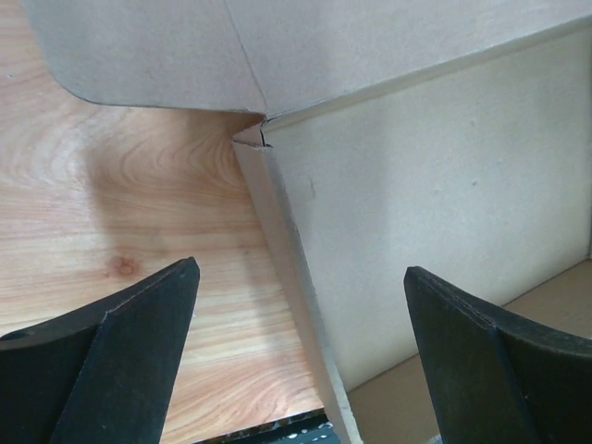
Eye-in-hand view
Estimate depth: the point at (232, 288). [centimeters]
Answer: 19.7
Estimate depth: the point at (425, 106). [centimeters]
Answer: 21.0
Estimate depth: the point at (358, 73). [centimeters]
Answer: 13.0
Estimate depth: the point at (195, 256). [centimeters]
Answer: 18.6
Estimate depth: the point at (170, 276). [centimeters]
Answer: 12.3
